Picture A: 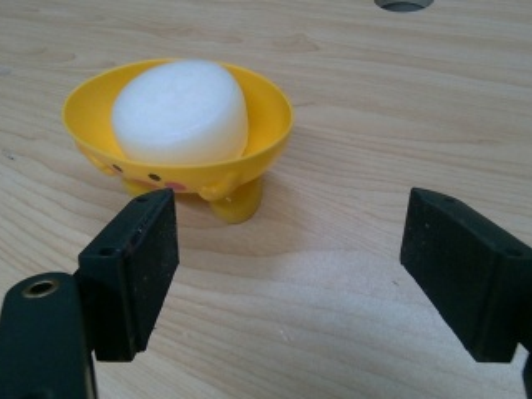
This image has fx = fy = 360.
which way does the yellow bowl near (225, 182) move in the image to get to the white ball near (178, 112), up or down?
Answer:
up
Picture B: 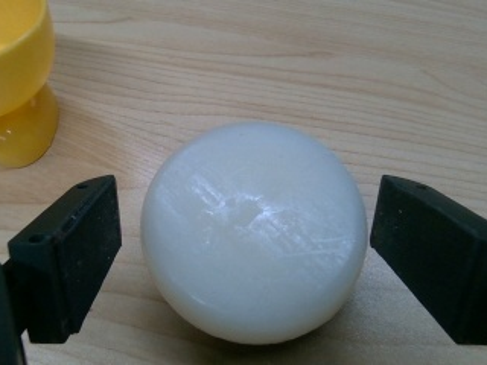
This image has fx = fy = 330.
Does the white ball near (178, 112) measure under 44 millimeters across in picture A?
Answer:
No
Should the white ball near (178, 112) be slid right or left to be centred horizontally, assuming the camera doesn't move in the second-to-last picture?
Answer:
right
